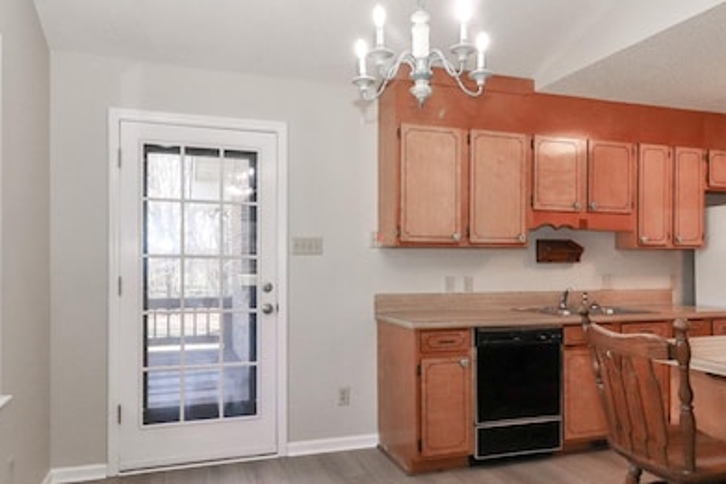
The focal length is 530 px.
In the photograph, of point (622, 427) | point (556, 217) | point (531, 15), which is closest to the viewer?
point (622, 427)

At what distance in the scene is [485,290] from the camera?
13.0 ft

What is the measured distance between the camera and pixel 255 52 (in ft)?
10.8

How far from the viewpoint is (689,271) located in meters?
4.57

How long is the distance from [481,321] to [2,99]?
2.72m

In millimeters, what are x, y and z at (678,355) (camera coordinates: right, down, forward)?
(971, 351, 1622)

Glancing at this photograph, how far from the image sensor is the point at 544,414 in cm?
336

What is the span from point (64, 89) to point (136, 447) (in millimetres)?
2204

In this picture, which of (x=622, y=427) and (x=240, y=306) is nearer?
(x=622, y=427)

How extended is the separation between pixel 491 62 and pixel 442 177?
84cm

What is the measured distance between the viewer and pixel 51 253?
3073mm

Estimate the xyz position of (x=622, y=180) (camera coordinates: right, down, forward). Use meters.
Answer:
(1.97, -0.46, 4.03)

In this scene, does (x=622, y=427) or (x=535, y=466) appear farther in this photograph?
(x=535, y=466)

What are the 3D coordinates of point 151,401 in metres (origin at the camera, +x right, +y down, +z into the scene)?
(-1.32, 1.00, 3.25)

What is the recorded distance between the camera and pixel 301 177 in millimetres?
3577

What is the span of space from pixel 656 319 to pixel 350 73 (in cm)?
269

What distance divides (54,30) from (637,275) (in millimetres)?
4511

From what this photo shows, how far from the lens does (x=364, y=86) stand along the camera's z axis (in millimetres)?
1874

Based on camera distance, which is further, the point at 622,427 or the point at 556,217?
the point at 556,217

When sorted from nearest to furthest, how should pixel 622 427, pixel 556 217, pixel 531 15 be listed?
pixel 622 427
pixel 531 15
pixel 556 217

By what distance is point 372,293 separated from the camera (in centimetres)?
373

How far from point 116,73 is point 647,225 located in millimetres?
3894

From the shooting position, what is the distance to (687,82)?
3.64 meters
